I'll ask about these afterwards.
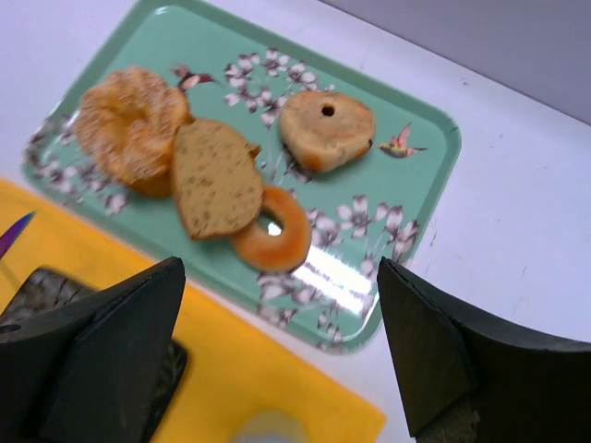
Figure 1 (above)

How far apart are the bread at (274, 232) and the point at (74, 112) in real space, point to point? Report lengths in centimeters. 29.5 centimetres
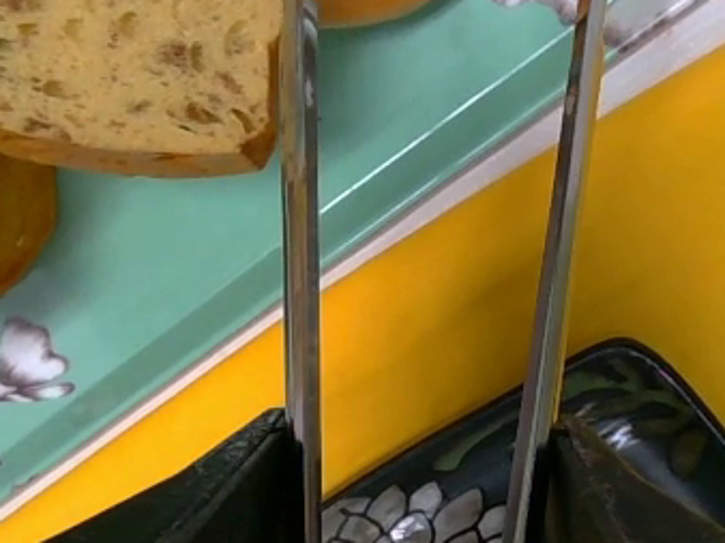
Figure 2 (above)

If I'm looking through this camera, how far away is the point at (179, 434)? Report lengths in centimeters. 27.9 centimetres
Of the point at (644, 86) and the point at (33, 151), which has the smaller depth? the point at (33, 151)
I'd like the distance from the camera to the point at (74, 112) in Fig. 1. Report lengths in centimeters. 44.0 centimetres
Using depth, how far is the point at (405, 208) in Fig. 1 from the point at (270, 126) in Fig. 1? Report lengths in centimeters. 18.6 centimetres
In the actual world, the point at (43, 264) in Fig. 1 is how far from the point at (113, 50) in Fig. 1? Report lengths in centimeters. 27.9 centimetres
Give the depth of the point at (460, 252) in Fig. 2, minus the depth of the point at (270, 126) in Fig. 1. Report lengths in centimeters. -18.4 centimetres
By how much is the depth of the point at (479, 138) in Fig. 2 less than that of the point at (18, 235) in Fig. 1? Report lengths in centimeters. 15.6 centimetres
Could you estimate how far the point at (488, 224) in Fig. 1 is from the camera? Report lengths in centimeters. 41.1 centimetres
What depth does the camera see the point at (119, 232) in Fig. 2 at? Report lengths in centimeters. 26.8 centimetres
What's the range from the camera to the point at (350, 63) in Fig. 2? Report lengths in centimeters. 24.5 centimetres
